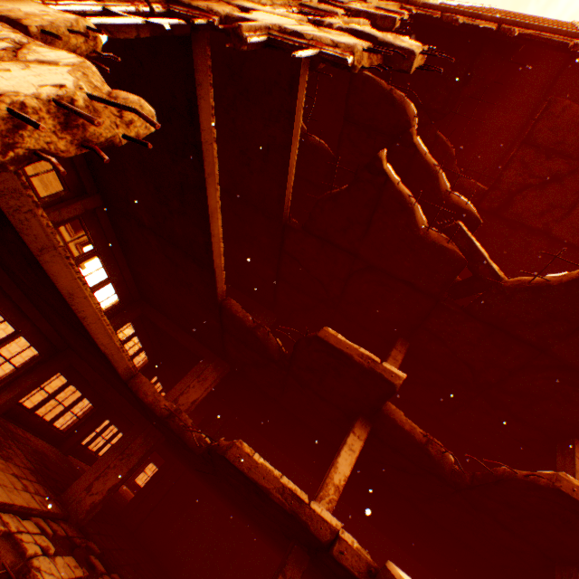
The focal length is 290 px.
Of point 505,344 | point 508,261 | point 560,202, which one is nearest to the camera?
point 505,344

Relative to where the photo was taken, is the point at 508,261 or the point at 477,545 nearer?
the point at 477,545

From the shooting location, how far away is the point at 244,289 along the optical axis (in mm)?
12945

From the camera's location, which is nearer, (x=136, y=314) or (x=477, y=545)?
(x=477, y=545)

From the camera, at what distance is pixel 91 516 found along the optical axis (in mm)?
7809

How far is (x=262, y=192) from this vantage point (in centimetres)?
901

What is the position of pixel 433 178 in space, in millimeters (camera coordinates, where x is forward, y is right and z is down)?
(8227, 4100, -3149)

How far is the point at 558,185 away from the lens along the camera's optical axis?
9.57 m

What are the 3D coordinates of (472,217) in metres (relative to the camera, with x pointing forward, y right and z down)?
(8.12, 5.14, -2.02)

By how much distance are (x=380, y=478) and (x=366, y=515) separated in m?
4.30

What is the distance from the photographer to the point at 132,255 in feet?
33.1

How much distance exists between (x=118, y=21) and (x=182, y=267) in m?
6.45

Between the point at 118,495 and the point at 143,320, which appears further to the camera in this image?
the point at 118,495

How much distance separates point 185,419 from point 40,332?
675cm

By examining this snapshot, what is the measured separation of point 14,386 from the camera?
9.47m

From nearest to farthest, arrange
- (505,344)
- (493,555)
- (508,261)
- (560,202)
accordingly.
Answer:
(505,344), (493,555), (560,202), (508,261)

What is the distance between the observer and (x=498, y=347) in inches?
295

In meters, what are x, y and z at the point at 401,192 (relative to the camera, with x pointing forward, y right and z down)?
(6.64, 2.56, -2.23)

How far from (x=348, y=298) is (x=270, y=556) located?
10.5 metres

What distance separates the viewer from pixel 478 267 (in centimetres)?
704

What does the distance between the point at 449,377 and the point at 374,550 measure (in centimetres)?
833

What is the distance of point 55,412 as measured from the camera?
40188 millimetres

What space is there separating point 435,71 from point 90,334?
6.31 metres
